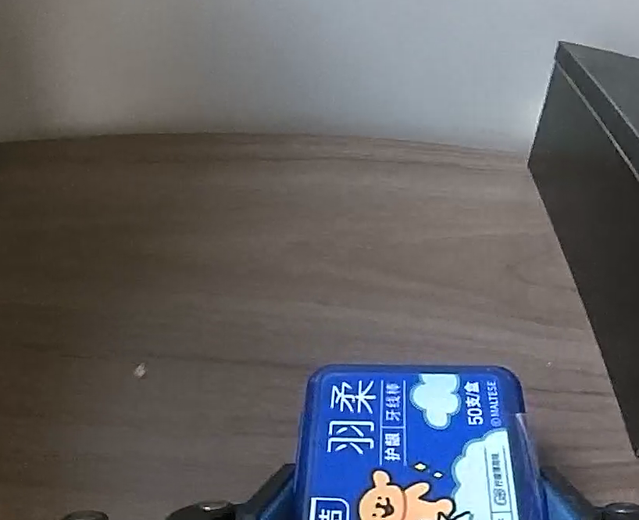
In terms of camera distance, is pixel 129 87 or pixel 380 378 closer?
pixel 380 378

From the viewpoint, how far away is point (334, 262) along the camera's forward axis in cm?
24.0

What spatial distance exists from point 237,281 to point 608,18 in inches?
9.52

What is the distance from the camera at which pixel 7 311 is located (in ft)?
0.712

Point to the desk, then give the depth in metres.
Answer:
(149,296), 0.224 metres

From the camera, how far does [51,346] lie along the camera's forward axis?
20.3cm

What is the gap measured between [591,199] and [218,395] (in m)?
0.166

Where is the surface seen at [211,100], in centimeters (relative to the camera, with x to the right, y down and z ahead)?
(-6.6, -9.4, 33.3)

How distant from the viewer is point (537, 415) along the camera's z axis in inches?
7.17

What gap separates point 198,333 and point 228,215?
7.3 cm

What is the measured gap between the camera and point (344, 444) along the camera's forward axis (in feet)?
0.417

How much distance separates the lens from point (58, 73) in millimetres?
322

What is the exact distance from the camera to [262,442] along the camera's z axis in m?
0.174

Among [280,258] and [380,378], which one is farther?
[280,258]

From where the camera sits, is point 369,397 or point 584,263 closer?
point 369,397

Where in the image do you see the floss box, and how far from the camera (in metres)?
(415,500), 0.114 metres

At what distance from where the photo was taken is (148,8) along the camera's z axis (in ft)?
0.979

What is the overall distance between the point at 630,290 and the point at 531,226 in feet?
0.283

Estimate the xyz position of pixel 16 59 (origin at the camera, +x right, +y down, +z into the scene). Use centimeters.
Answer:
(-19.2, -12.9, 31.5)
